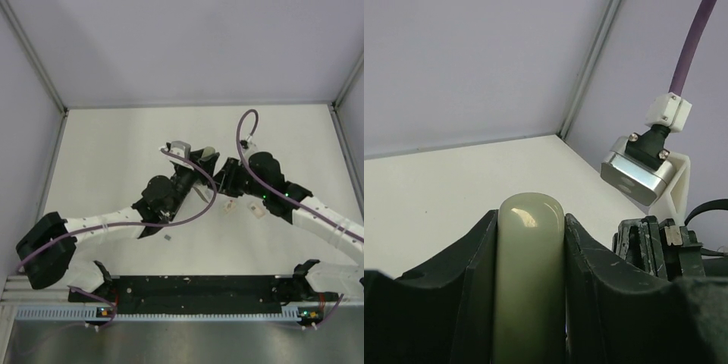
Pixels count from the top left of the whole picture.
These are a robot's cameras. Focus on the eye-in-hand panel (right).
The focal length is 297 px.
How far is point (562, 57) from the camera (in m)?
0.724
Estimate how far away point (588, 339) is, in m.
0.076
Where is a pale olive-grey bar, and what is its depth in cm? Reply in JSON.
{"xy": [528, 281], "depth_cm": 10.9}
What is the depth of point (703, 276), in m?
0.135
